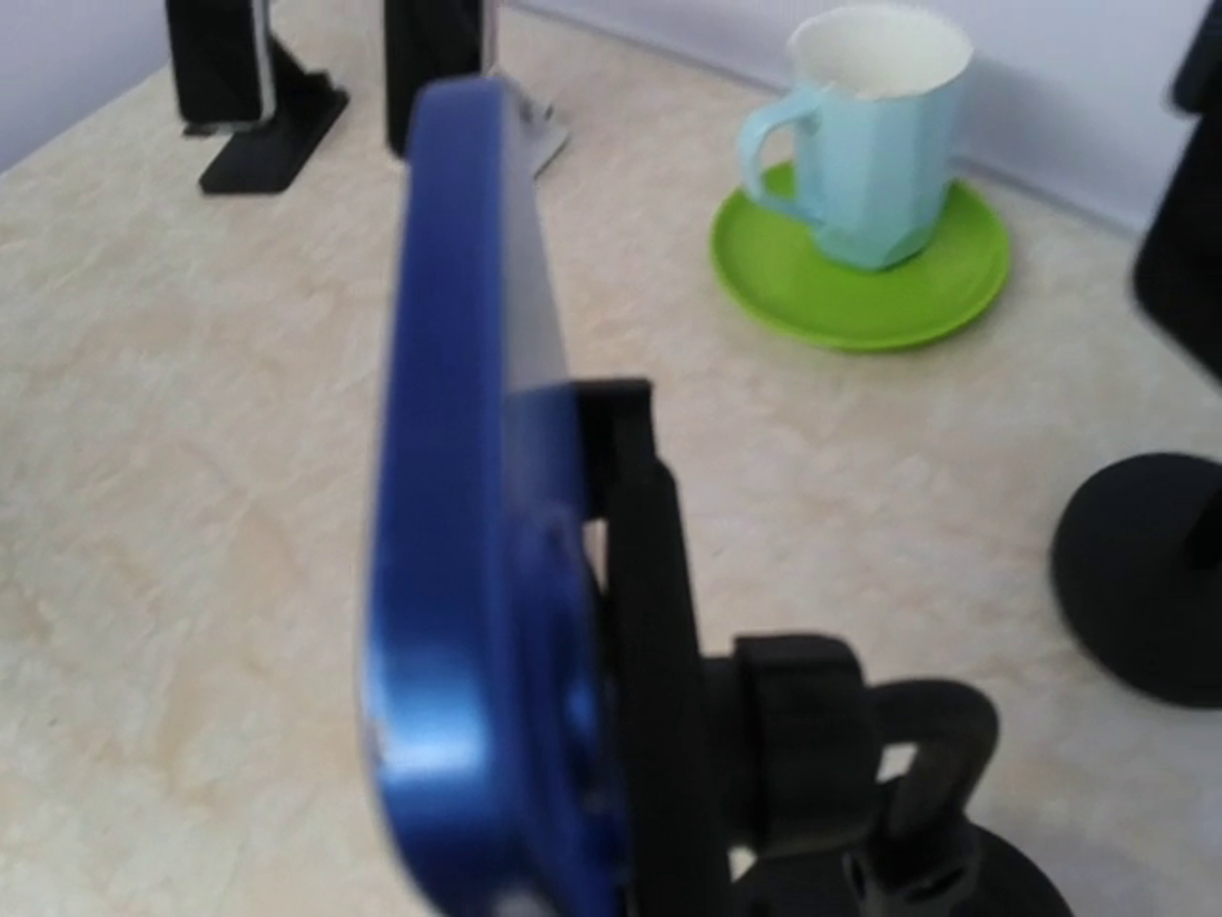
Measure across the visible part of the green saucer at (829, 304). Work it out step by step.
Real size ≈ 14.4 cm
Edge pixels: (719, 273), (1009, 263)
Size in the image = √((1009 - 719)² + (273 - 263)²) = 290 px
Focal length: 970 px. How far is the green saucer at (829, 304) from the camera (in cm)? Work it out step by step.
Depth = focal length × real size / size in the image = 970 × 14.4 / 290 = 48.2 cm
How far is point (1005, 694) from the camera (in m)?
0.34
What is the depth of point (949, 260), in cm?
47.3
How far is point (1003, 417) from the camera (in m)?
0.42
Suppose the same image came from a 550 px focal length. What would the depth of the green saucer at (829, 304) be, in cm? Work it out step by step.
Depth = focal length × real size / size in the image = 550 × 14.4 / 290 = 27.3 cm
